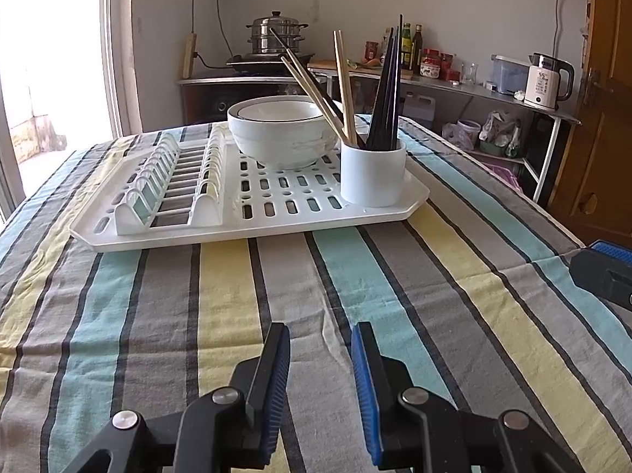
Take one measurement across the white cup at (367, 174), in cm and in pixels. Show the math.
Real size ≈ 6.6 cm
Edges: (340, 174), (404, 174)
Size in the image = 404 − 340 = 64 px
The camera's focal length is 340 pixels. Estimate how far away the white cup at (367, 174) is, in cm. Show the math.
Distance from the camera = focal length × real size / size in the image = 340 × 6.6 / 64 = 35.1 cm
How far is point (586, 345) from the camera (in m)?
0.203
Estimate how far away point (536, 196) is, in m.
1.300
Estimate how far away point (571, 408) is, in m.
0.161
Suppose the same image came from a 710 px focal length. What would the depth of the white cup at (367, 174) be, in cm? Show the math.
Distance from the camera = focal length × real size / size in the image = 710 × 6.6 / 64 = 73.2 cm
